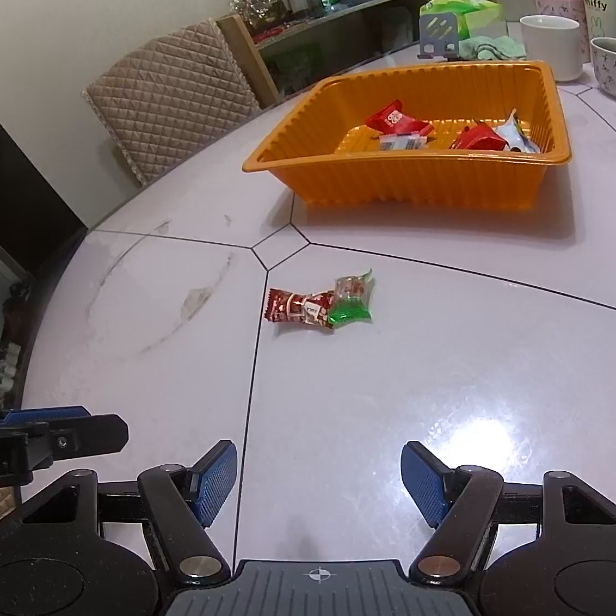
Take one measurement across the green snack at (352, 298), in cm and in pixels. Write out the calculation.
Actual span: about 2.4 cm
Endpoints: (333, 297), (367, 299)
Apparent span = sqrt((367 - 333)^2 + (299 - 297)^2) = 34 px
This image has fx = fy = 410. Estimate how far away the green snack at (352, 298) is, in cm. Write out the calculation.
Depth = focal length * actual span / apparent span = 410 * 2.4 / 34 = 28.9 cm
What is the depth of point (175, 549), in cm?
6.1
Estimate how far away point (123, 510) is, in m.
0.08
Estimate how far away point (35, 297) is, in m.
2.36
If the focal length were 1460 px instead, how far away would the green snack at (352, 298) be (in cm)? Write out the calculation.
Depth = focal length * actual span / apparent span = 1460 * 2.4 / 34 = 103.1 cm
